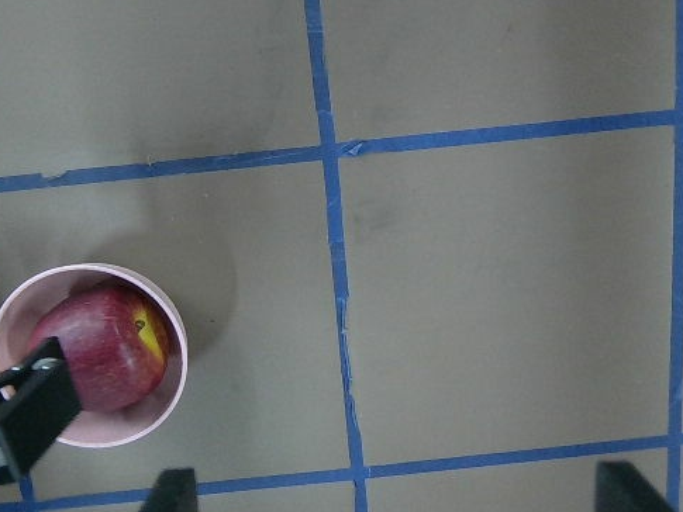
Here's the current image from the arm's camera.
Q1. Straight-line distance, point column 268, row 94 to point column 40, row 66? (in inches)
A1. Best guess: 5.8in.

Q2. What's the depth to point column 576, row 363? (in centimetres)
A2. Roughly 47.4cm.

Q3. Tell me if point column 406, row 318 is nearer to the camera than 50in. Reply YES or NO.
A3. YES

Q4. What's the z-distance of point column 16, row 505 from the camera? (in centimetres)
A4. Looks like 49.3cm.

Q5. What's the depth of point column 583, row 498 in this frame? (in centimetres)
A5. I'd say 50.2cm.

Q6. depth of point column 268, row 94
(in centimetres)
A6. It's roughly 42.3cm from the lens.

